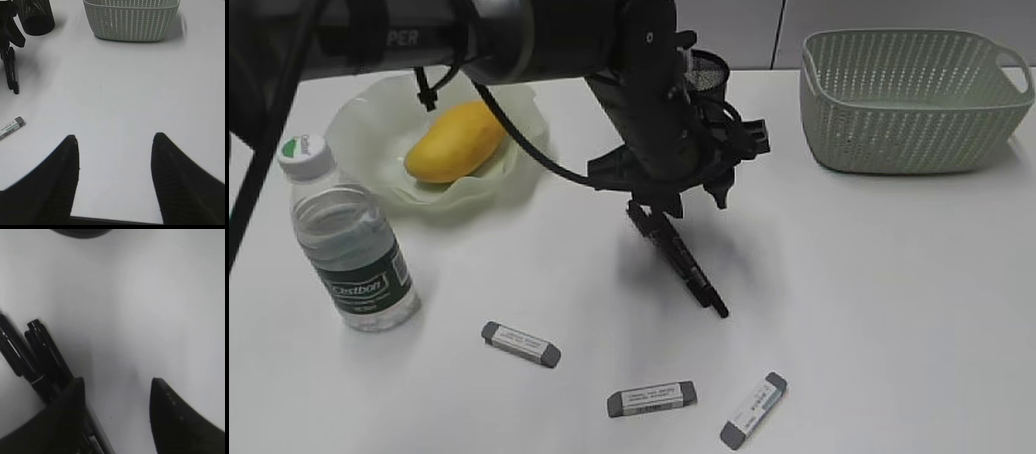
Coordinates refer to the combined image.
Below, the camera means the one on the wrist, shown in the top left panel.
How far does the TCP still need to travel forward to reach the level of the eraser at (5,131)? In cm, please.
22.4 centimetres

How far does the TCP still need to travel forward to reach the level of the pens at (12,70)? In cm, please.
34.8 centimetres

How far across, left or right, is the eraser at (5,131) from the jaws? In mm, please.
173 millimetres to the left

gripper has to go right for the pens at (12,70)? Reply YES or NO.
NO

